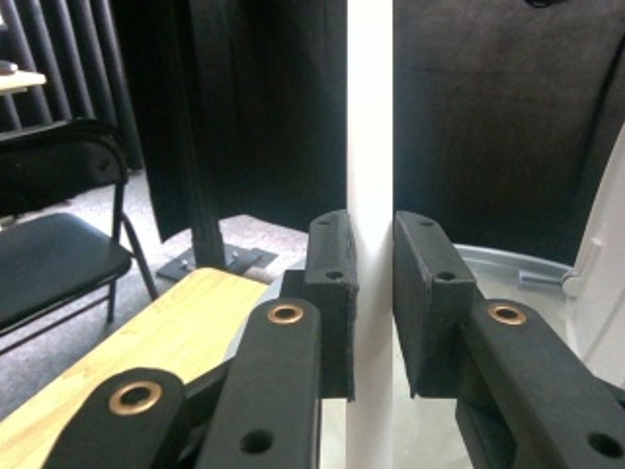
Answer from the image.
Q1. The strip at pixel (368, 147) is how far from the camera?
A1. 116 mm

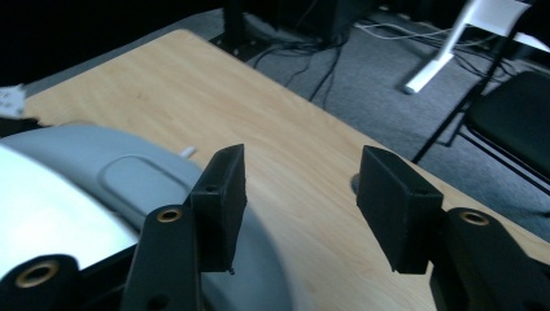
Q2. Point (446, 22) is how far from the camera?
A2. 1741 mm

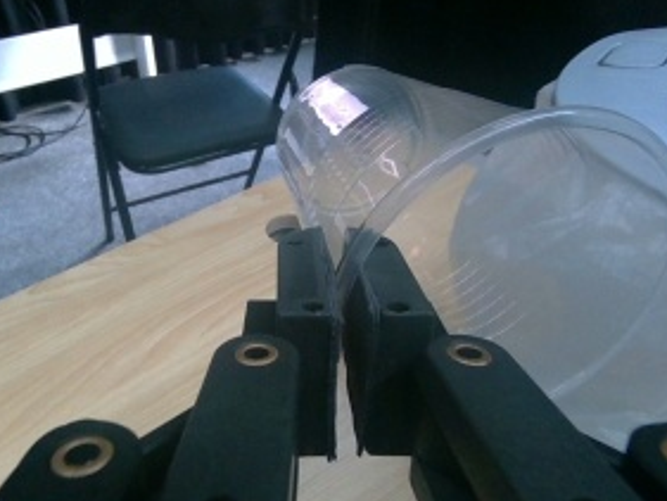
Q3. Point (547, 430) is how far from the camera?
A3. 61 mm

